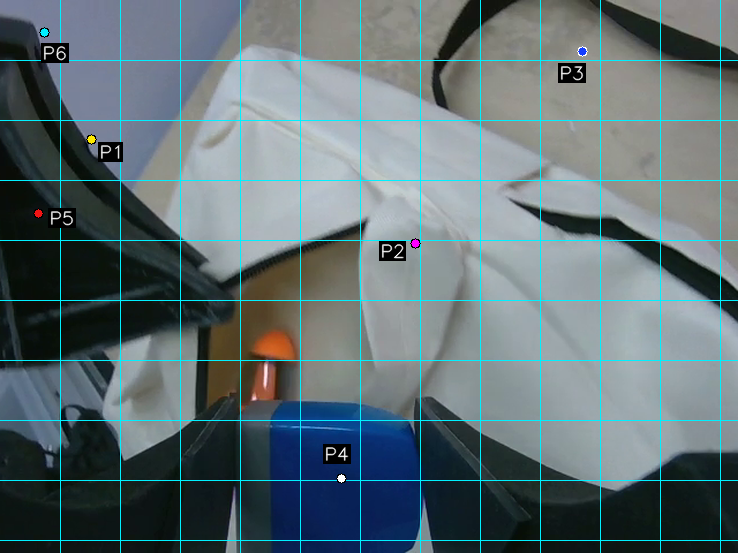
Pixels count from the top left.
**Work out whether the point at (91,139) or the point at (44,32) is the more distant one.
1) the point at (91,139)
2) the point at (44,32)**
1

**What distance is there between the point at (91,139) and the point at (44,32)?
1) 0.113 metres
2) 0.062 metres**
1

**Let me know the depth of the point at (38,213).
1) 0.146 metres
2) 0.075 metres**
1

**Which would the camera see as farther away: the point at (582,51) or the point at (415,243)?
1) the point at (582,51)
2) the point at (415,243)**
1

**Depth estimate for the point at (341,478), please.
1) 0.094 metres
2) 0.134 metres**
2

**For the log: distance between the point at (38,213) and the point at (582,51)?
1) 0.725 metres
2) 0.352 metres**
2

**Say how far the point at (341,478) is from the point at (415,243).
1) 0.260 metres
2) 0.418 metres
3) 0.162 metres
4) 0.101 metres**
4

